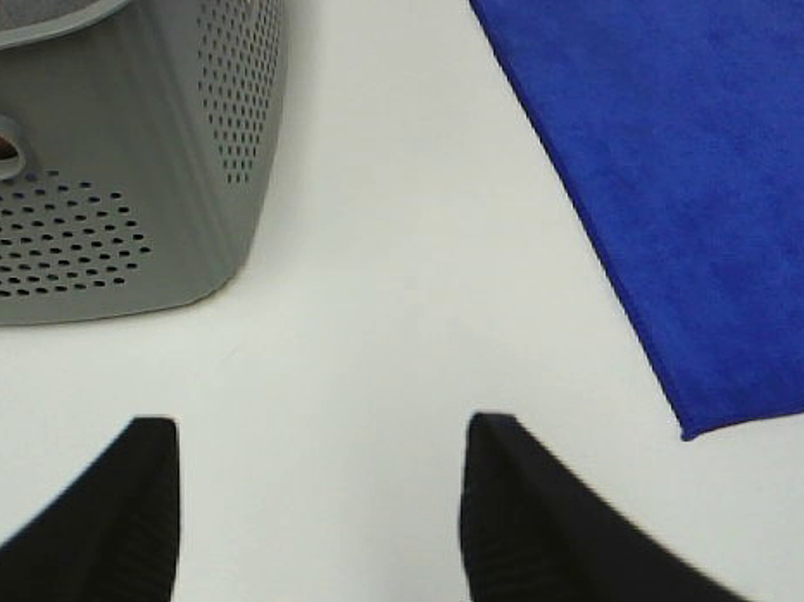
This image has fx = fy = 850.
In the wrist camera view, aligning the jaws with the laundry basket at (x=135, y=104) takes a move of 73 mm to the left and 4 mm up.
The approach-axis offset between the TCP and the laundry basket at (x=135, y=104) is 256 mm.
